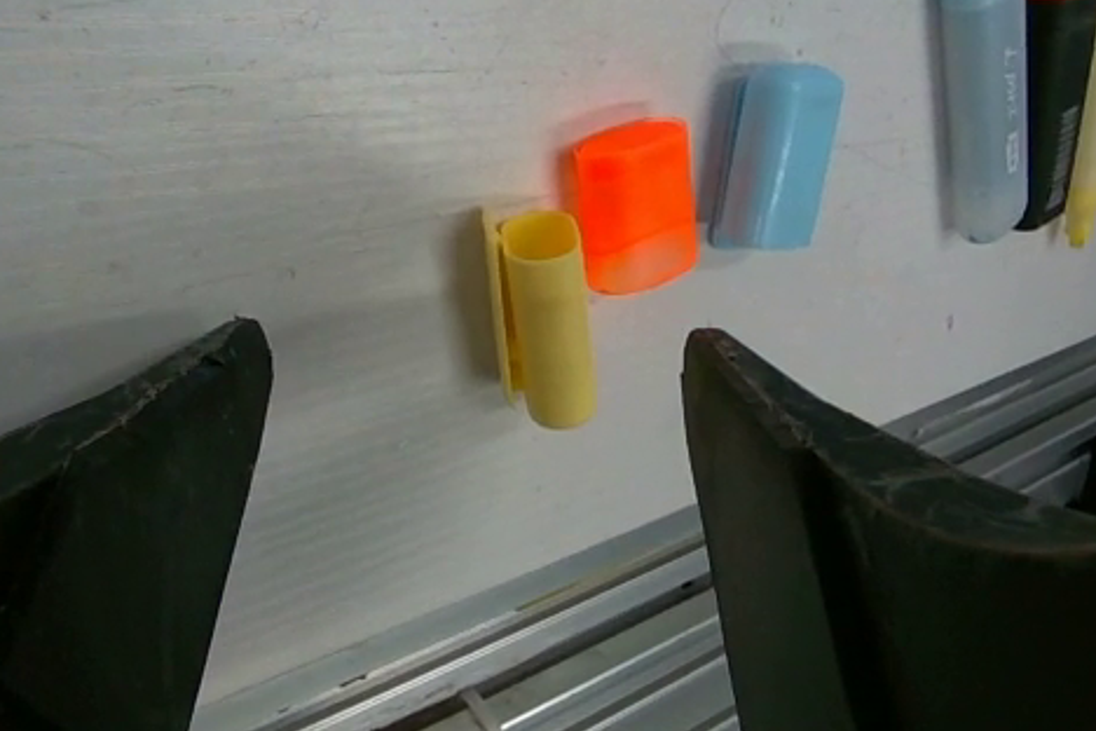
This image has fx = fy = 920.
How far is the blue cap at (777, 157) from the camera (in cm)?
19.8
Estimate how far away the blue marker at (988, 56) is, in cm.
24.1
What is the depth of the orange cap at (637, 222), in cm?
18.5
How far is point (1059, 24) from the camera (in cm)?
24.6
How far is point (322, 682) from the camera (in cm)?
20.7
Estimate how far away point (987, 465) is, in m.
0.347
